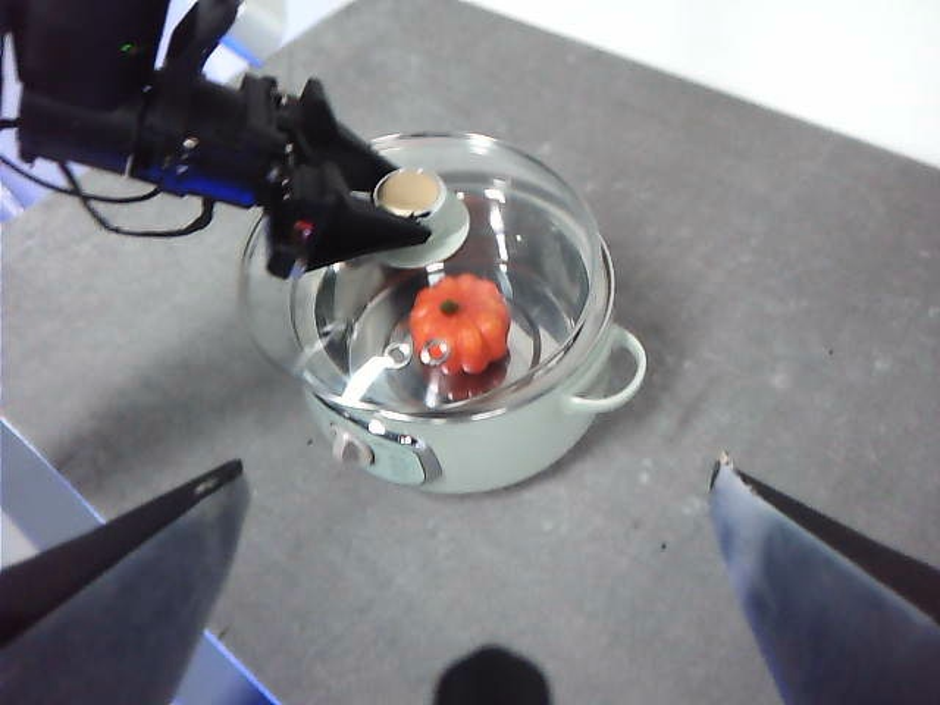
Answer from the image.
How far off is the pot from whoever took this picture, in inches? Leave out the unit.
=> 17.6
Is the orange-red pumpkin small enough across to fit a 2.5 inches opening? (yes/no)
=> no
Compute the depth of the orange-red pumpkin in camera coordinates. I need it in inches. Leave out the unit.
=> 19.4
